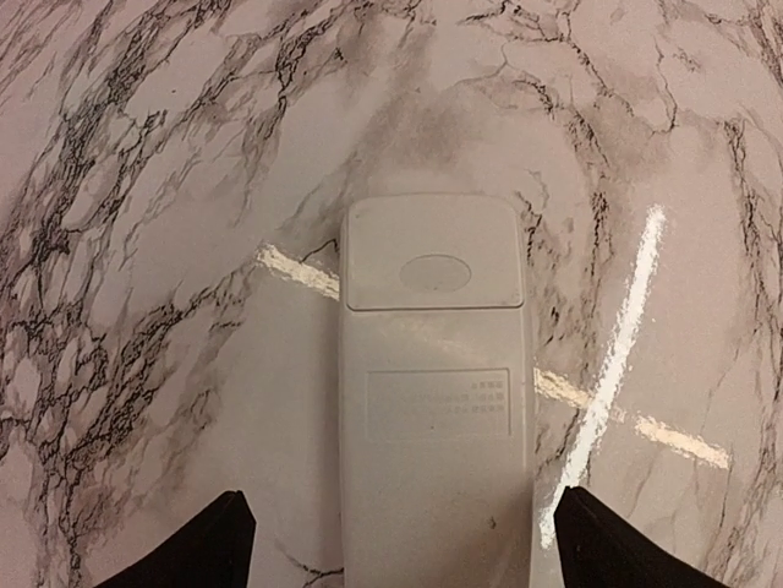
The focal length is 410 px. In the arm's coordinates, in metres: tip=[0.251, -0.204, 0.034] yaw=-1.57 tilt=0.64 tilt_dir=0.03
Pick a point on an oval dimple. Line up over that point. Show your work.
Oval dimple: at (428, 272)
Spot straight below the gripper: (404, 507)
Error right in the picture: about 0.008 m
Error up in the picture: about 0.064 m
Picture right, in the arm's axes = (cos(yaw), sin(yaw)) = (cos(-1.57), sin(-1.57)) = (0.001, -1.000)
Picture up, in the arm's axes = (-sin(yaw), cos(yaw)) = (1.000, 0.001)
Move = error right * picture right + error up * picture up = 0.008 * (0.001, -1.000) + 0.064 * (1.000, 0.001) = (0.064, -0.008) m
Target = tip + move = (0.251, -0.204) + (0.064, -0.008) = (0.315, -0.212) m
Length of the move = sqrt(0.064^2 + (-0.008)^2) = 0.064 m
Already lined up (within 0.02 m)? 0.064 >= 0.02, so no
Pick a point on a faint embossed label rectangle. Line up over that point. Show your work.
Faint embossed label rectangle: at (411, 404)
Spot straight below the gripper: (404, 507)
Error right in the picture: about 0.002 m
Error up in the picture: about 0.029 m
Picture right, in the arm's axes = (cos(yaw), sin(yaw)) = (cos(-1.57), sin(-1.57)) = (0.001, -1.000)
Picture up, in the arm's axes = (-sin(yaw), cos(yaw)) = (1.000, 0.001)
Move = error right * picture right + error up * picture up = 0.002 * (0.001, -1.000) + 0.029 * (1.000, 0.001) = (0.029, -0.002) m
Target = tip + move = (0.251, -0.204) + (0.029, -0.002) = (0.280, -0.206) m
Length of the move = sqrt(0.029^2 + (-0.002)^2) = 0.029 m
Already lined up (within 0.02 m)? 0.029 >= 0.02, so no
